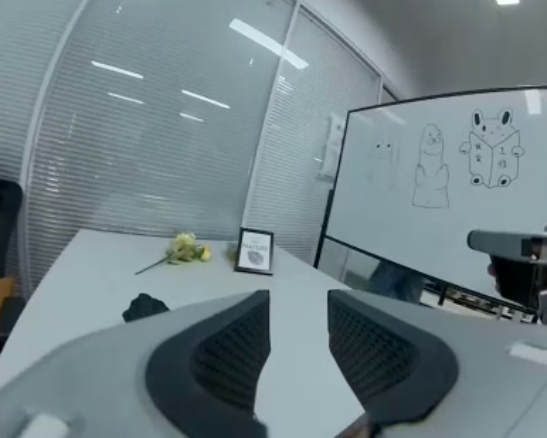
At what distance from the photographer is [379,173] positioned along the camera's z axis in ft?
3.589

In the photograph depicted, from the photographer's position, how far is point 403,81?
6.225ft

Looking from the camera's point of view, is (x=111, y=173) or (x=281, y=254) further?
(x=281, y=254)

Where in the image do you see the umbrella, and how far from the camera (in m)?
(146, 309), 0.412 m

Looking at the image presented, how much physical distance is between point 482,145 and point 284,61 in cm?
120.4

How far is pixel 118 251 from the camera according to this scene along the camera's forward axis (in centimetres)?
73.3

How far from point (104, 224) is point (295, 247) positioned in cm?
114.5

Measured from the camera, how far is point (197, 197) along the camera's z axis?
1.082 metres

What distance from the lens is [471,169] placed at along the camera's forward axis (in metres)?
0.681

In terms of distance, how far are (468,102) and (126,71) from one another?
1598mm

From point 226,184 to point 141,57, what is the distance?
2.522 feet

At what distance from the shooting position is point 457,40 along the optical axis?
1613 millimetres

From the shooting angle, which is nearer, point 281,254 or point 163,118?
point 163,118

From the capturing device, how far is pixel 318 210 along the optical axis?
156.4cm

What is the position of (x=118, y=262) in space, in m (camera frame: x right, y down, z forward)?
(-0.523, 0.160, 0.657)

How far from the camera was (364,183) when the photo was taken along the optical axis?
1.174 meters

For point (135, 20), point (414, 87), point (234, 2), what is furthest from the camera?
point (414, 87)

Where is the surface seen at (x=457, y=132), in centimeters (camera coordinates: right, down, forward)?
(84.4, -37.8, 72.4)
